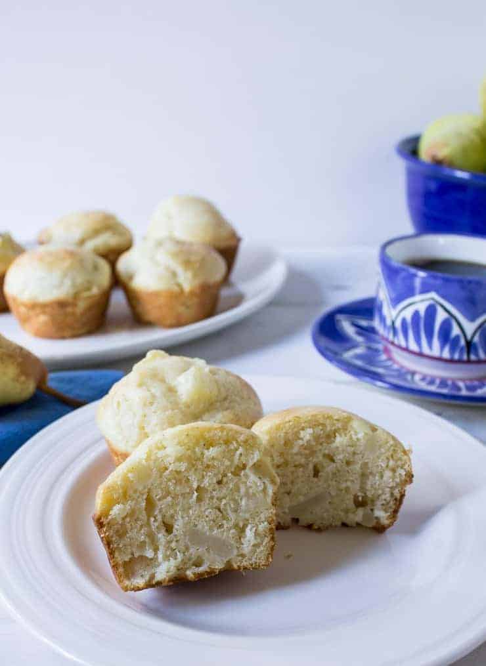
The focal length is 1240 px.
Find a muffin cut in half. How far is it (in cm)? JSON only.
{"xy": [188, 506], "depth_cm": 47.1}
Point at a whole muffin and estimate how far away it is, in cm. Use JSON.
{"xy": [173, 399], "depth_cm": 52.5}
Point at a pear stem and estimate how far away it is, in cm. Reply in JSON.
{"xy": [61, 396], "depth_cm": 59.6}
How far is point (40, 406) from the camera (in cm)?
58.9
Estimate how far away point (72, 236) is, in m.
0.764
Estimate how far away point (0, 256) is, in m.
0.736
